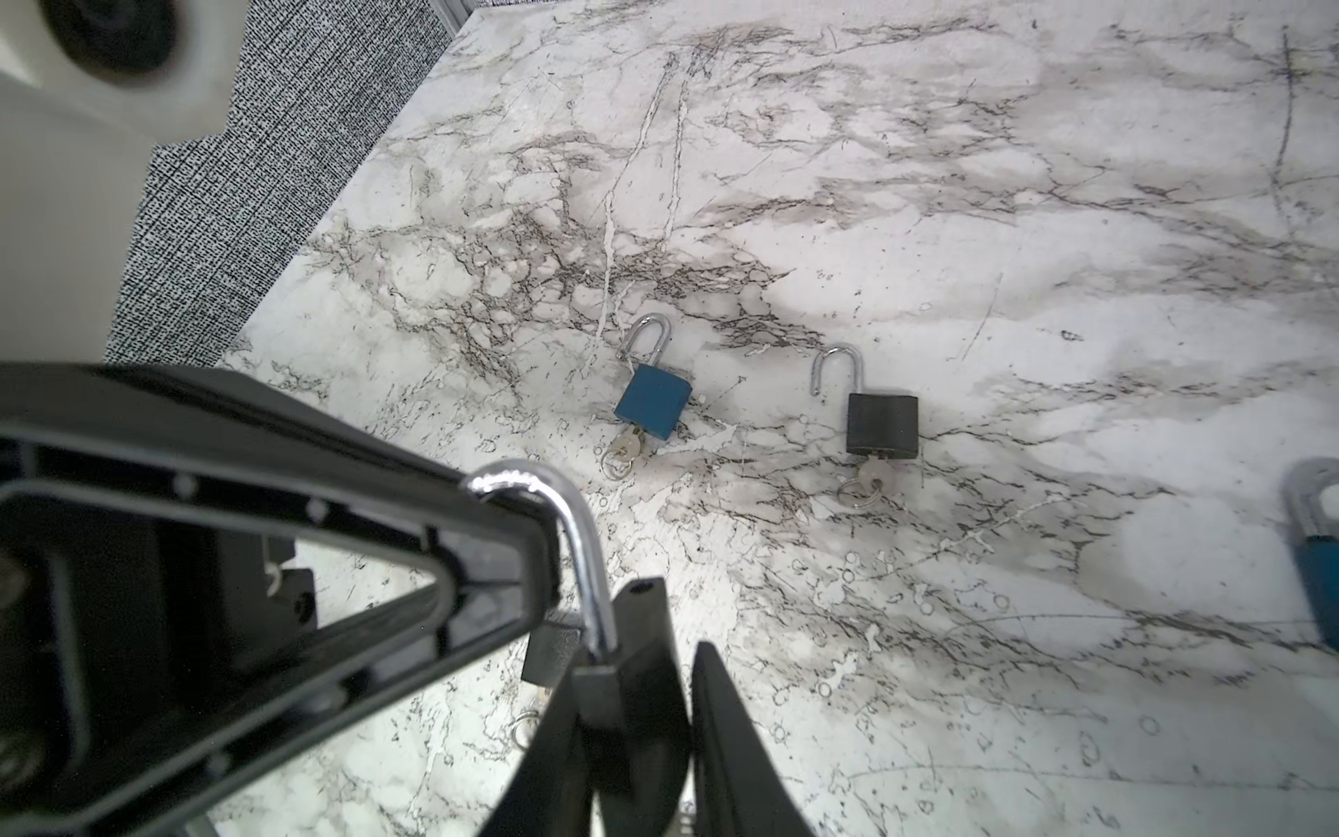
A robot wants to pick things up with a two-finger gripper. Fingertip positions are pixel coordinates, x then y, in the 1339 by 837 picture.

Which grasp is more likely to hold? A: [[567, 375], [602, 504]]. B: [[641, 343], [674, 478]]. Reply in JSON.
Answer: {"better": "B", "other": "misses"}

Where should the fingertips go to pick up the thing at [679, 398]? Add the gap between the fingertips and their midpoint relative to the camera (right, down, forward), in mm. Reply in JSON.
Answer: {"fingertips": [[611, 402], [691, 438]], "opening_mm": 59, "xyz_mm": [-1, 10, 283]}

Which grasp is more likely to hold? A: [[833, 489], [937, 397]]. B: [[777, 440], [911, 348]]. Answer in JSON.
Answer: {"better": "A", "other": "slips"}

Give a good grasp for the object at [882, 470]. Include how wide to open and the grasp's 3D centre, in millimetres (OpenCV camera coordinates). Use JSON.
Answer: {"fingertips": [[824, 440], [941, 452]], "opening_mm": 54, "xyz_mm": [116, 21, 235]}

